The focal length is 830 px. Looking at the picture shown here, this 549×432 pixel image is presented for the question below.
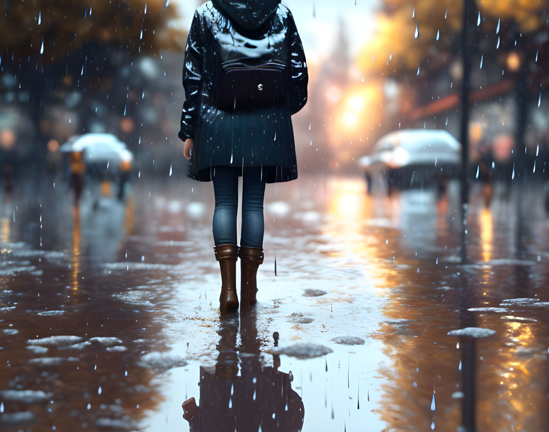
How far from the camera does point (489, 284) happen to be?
604 cm

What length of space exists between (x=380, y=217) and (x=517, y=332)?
360 inches

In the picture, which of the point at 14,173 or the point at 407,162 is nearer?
the point at 407,162

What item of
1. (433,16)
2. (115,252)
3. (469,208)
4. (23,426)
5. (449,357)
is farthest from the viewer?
(433,16)

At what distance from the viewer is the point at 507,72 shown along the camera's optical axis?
104 feet

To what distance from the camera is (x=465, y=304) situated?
17.1 feet

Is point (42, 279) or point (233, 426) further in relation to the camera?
point (42, 279)

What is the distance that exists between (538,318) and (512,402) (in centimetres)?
173

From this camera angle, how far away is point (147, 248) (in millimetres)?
8688

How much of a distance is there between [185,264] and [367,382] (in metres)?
4.02

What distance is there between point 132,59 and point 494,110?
15.4 meters

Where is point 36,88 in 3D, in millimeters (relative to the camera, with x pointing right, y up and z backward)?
(-9204, 4911, -32049)

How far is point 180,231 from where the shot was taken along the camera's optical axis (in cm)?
1080

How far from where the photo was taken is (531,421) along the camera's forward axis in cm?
286

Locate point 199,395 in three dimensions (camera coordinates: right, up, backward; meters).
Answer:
(-0.29, -0.69, -3.18)

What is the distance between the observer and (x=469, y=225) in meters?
11.9

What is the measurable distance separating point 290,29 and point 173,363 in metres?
2.30

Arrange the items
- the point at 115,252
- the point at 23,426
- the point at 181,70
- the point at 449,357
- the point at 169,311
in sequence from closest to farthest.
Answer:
the point at 23,426 < the point at 449,357 < the point at 169,311 < the point at 115,252 < the point at 181,70

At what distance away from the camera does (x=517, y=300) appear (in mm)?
5341

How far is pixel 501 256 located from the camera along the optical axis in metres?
7.92

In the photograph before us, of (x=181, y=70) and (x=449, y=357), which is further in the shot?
(x=181, y=70)

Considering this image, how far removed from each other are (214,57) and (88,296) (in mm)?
1838

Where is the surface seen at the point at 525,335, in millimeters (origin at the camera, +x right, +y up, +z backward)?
(1278, -610, -4216)
